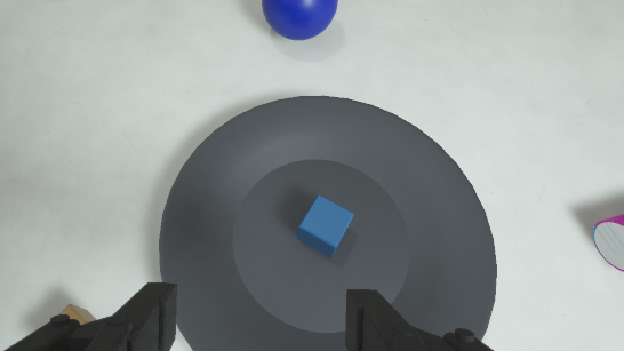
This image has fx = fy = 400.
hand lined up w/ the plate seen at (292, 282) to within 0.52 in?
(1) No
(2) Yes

1

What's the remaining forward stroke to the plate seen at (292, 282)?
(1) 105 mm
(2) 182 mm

1

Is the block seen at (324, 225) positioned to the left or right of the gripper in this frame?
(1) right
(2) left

1

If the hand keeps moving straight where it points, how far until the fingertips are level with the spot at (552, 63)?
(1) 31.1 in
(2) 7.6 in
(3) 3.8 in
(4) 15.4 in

2

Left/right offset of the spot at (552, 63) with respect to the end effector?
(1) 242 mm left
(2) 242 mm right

2

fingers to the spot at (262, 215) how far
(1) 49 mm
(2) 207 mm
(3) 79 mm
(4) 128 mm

4

